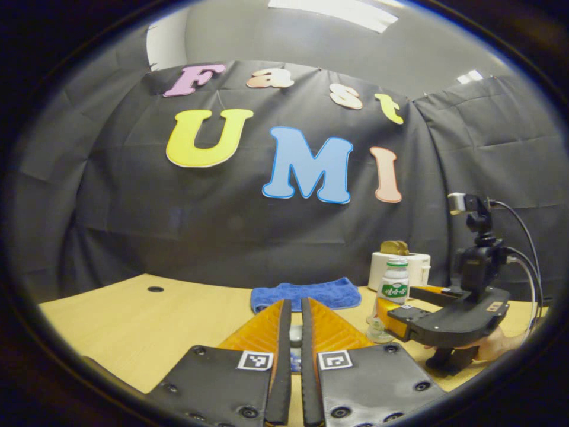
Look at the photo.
From where the camera is, is the spot at x=192, y=110 the more distant one compared to the teapot lid near x=296, y=335? Yes or no?

Yes

the depth at the spot at x=191, y=102?

65.8cm

I'd like to know the distance between the teapot lid near x=296, y=335 and the spot at x=218, y=324.

38.6cm

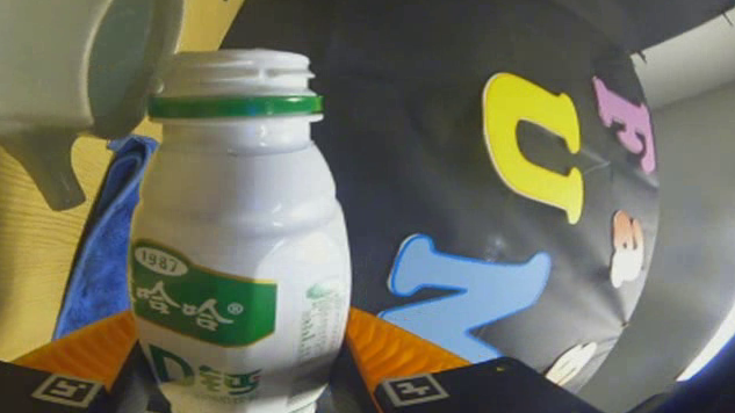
From where the camera is, is the spot at x=192, y=91 the more distant one compared to the spot at x=262, y=407? Yes or no?

No

the depth at the spot at x=344, y=323?

10.7cm

I'd like to know the distance between the spot at x=144, y=314 and the spot at x=344, y=323.

6.1cm

